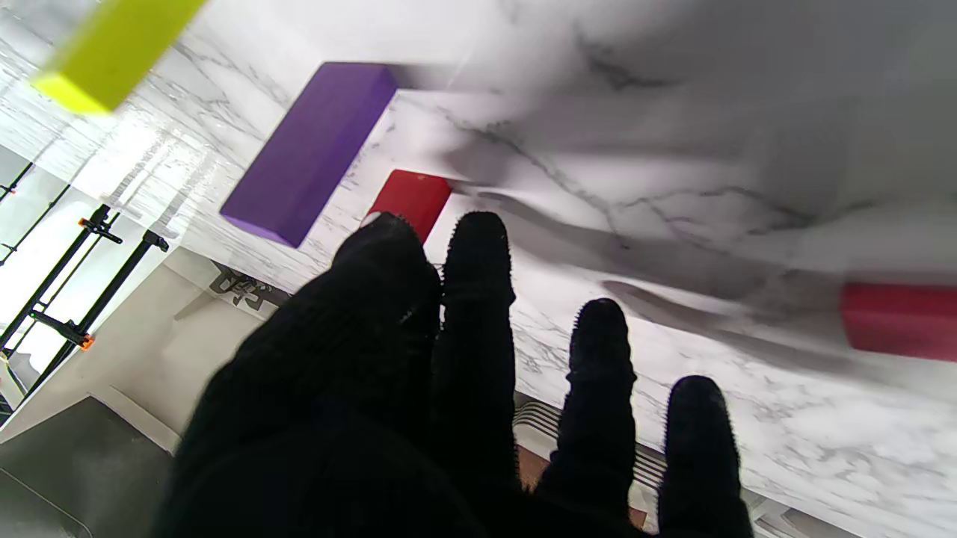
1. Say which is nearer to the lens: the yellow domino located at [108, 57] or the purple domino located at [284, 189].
the yellow domino
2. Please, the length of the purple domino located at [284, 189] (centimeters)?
4.3 cm
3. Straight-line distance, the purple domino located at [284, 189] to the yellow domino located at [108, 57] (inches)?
1.2 in
